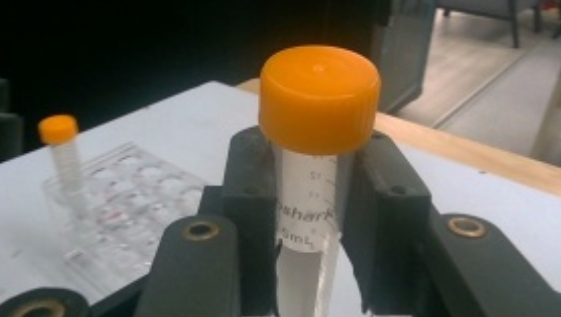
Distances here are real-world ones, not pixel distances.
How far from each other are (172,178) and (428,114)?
2.07 m

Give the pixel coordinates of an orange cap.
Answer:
(317,106)

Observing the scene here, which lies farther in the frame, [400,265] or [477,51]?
[477,51]

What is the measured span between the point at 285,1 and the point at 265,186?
1.51 m

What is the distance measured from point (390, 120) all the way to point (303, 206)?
1.756ft

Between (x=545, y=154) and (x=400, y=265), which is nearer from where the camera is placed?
(x=400, y=265)

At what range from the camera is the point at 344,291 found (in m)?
0.32

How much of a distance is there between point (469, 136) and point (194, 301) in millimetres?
2146

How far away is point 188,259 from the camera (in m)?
0.07

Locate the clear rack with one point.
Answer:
(122, 206)

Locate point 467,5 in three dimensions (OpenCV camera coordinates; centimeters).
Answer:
(136.6, -112.1, 323.3)

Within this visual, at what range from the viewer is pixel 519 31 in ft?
11.46

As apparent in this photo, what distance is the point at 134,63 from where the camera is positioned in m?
1.21

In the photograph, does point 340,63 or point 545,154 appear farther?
point 545,154

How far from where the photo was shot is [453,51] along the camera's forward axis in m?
3.10

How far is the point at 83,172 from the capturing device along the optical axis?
12.58 inches

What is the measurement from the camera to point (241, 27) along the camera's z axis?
1521 mm

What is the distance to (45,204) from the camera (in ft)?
1.31

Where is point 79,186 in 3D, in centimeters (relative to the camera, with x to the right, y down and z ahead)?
(-13.7, 1.9, 29.7)
